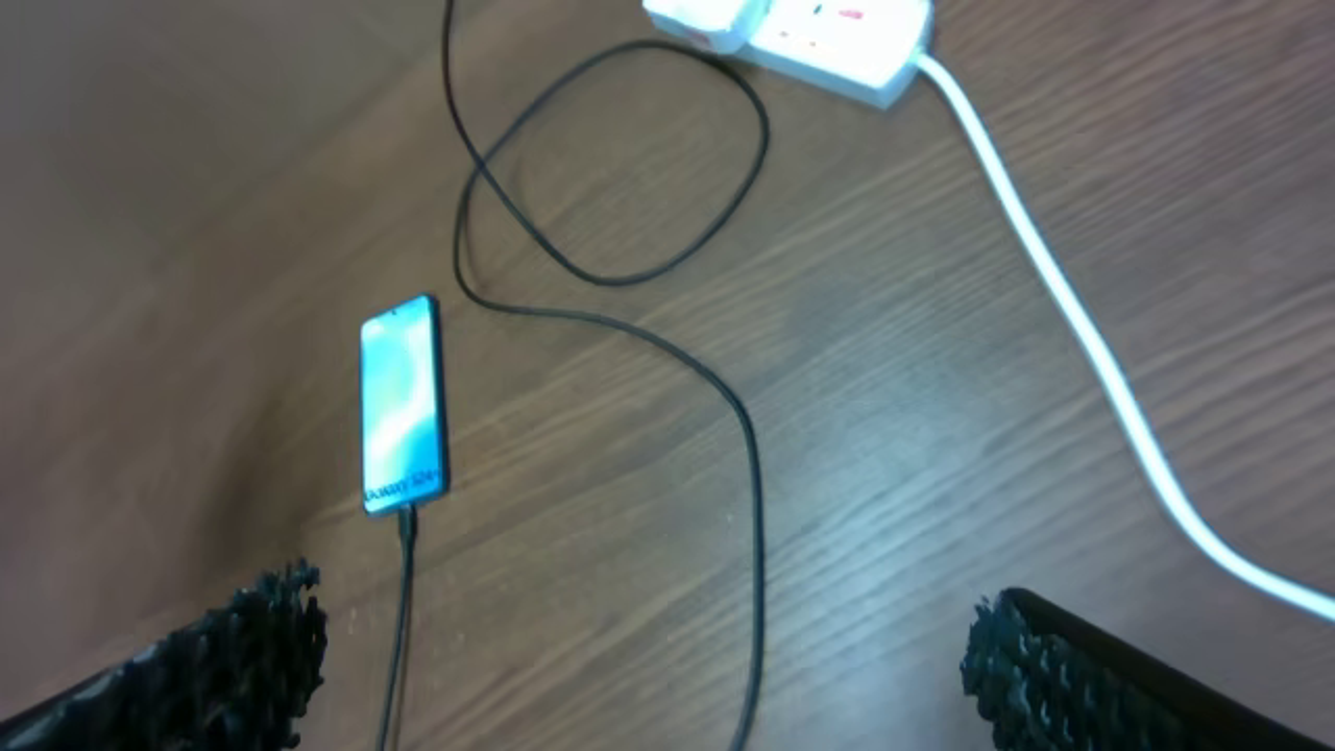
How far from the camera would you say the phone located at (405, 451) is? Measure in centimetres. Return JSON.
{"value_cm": 48.5}
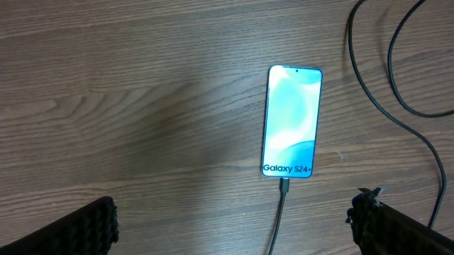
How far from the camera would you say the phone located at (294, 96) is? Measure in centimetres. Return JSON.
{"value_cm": 32.1}
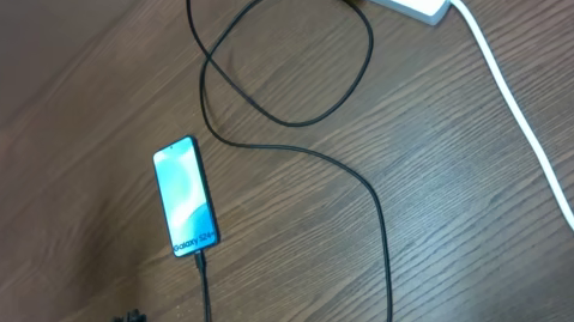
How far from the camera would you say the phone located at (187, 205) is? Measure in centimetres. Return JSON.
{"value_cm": 53.0}
